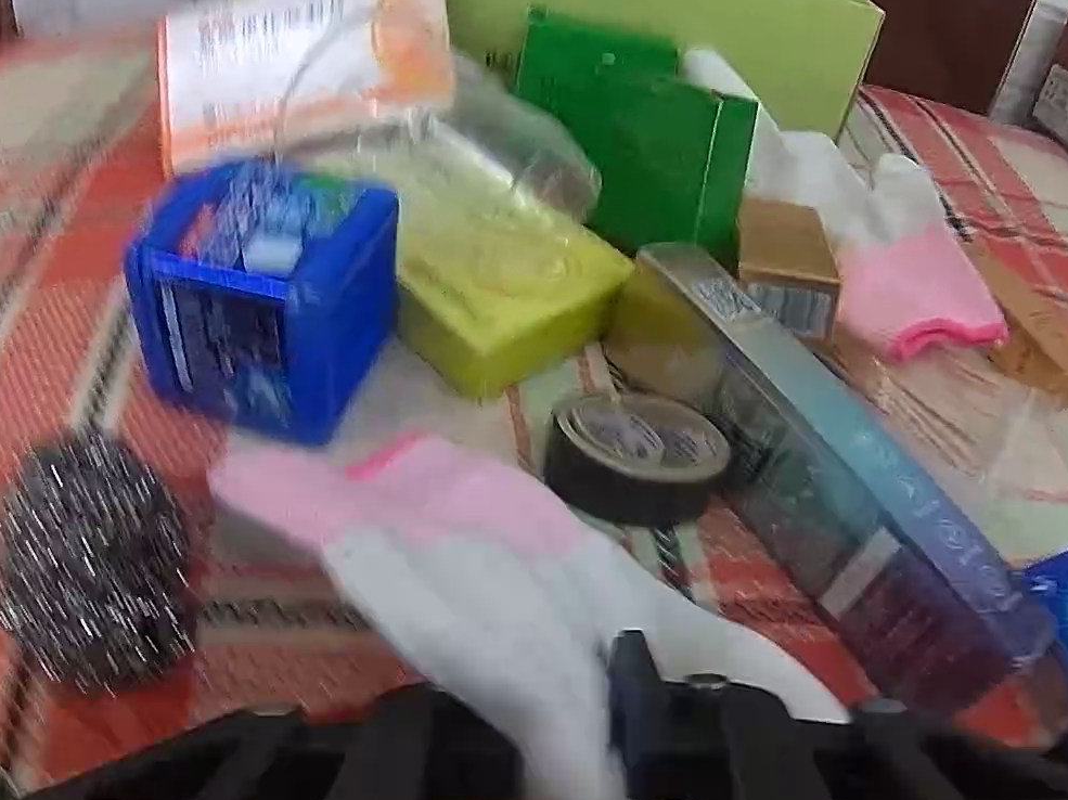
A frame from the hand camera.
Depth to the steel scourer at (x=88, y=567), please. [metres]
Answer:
0.123
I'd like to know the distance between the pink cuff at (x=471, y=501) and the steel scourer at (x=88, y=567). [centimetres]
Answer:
7.8
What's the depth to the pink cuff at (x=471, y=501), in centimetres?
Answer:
16.7
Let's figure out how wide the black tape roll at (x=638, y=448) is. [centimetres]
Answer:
4.5
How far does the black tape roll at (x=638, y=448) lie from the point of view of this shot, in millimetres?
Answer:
195
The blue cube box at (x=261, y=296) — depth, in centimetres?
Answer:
16.3
